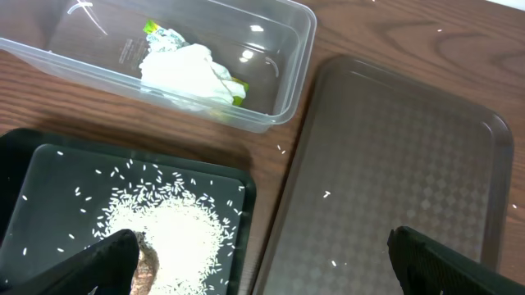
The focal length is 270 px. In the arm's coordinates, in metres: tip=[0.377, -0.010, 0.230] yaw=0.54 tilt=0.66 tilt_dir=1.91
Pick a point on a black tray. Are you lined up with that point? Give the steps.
Black tray: pixel (47, 217)
Spot straight below the gripper: (232, 211)
Error right in the picture ≈ -0.206 m
Error up in the picture ≈ -0.008 m
Picture right, in the arm's axes = (cos(yaw), sin(yaw)) = (cos(0.54), sin(0.54)) = (0.858, 0.514)
Picture up, in the arm's axes = (-sin(yaw), cos(yaw)) = (-0.514, 0.858)
Move = error right × picture right + error up × picture up = -0.206 × (0.858, 0.514) + (-0.008) × (-0.514, 0.858) = (-0.173, -0.113) m
Goal = tip + move = (0.377, -0.010) + (-0.173, -0.113) = (0.204, -0.123) m
Distance to move = √((-0.173)² + (-0.113)²) = 0.207 m
Lined up (within 0.02 m)? 0.207 ≥ 0.02, so no
